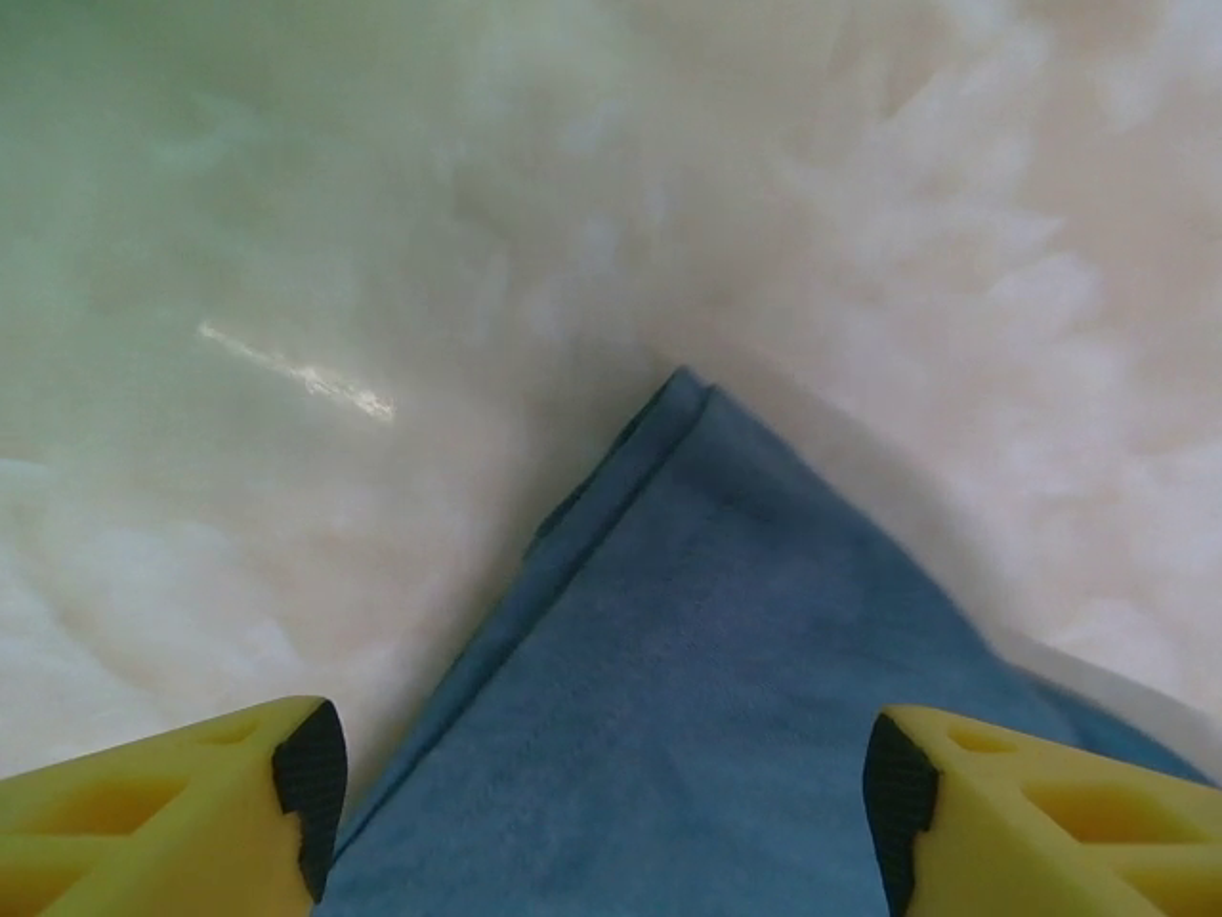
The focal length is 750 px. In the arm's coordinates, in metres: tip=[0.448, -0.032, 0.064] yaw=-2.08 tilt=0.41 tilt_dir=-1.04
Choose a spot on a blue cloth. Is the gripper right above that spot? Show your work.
Blue cloth: pixel (642, 740)
Going straight down, the gripper lands at: (553, 632)
Error right in the image: about 0.017 m
Error up in the image: about -0.022 m
Image right, in the arm's axes = (cos(yaw), sin(yaw)) = (cos(-2.08), sin(-2.08)) = (-0.487, -0.873)
Image up, in the arm's axes = (-sin(yaw), cos(yaw)) = (0.873, -0.487)
Move = error right * image right + error up * image up = 0.017 * (-0.487, -0.873) + (-0.022) * (0.873, -0.487) = (-0.027, -0.004) m
Goal = tip + move = (0.448, -0.032) + (-0.027, -0.004) = (0.421, -0.036) m
Length of the move = sqrt((-0.027)^2 + (-0.004)^2) = 0.027 m
Lined up (within 0.02 m)? 0.027 >= 0.02, so no
